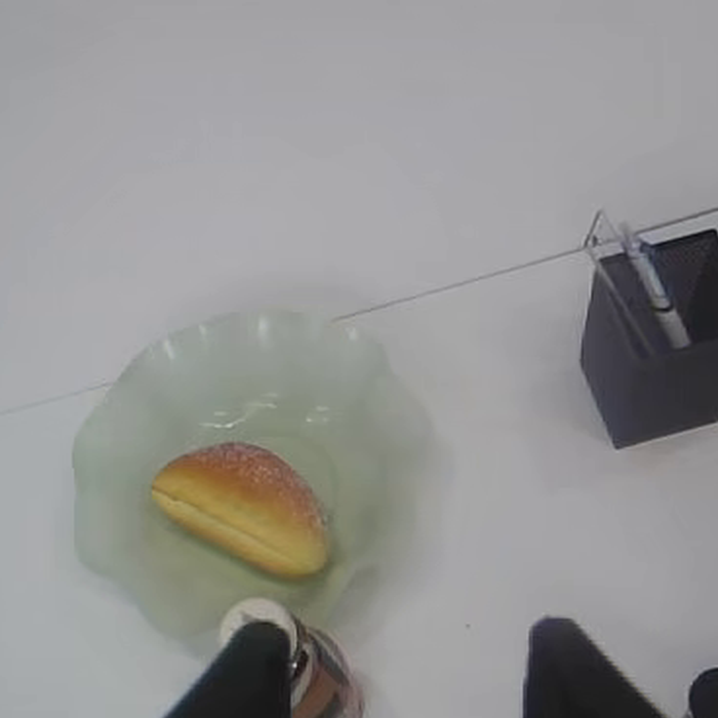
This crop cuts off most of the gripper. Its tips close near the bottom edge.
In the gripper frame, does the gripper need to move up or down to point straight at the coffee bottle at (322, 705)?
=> Down
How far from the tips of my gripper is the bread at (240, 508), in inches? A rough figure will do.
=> 17in
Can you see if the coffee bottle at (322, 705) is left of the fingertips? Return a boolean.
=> True
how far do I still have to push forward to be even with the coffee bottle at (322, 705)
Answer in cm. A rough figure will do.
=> 28cm
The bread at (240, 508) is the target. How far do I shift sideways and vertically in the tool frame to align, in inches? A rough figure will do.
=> 3in to the left, 6in down
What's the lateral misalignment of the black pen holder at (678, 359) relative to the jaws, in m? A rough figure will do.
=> 0.15m to the right
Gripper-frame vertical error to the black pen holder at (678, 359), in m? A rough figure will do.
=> 0.08m down
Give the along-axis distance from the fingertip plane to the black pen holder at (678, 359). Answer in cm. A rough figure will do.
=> 40cm
